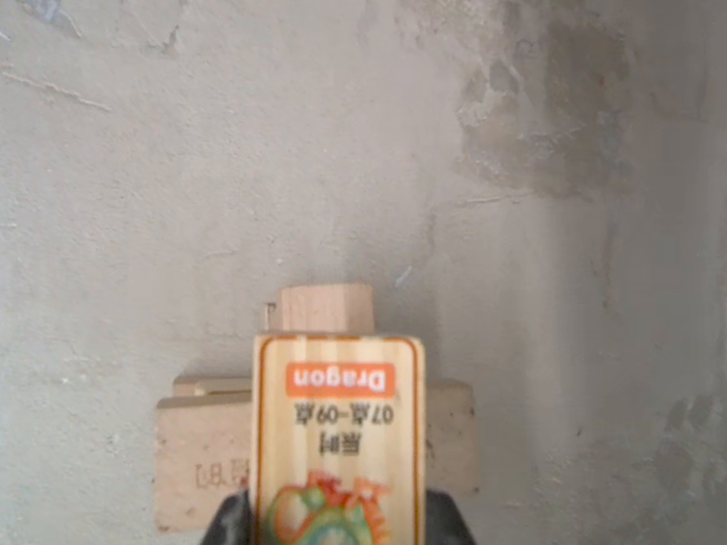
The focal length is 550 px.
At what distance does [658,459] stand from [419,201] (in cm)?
14.1

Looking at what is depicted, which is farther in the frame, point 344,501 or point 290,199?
point 290,199

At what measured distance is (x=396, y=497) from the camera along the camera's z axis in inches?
3.59

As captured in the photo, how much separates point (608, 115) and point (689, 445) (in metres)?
0.134

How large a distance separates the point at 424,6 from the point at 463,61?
0.086 feet

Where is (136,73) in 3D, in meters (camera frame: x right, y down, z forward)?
(-0.081, -0.067, 0.188)

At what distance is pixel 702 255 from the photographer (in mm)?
252

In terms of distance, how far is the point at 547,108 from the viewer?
0.233 meters

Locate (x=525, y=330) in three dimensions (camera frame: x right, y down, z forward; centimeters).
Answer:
(6.3, 2.0, 22.6)

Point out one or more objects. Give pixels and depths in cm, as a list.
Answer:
- dragon (337, 461): 9.0 cm
- tower (450, 429): 13.7 cm

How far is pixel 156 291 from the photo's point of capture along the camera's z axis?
7.38 inches

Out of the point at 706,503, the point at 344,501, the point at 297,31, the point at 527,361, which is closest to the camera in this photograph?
the point at 344,501

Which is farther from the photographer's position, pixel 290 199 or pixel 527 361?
pixel 527 361

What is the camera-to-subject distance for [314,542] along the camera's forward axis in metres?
0.089

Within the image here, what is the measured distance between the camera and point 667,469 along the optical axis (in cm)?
24.2

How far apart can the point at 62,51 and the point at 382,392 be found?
0.545ft

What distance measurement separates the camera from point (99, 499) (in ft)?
0.594

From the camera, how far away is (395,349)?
0.093m
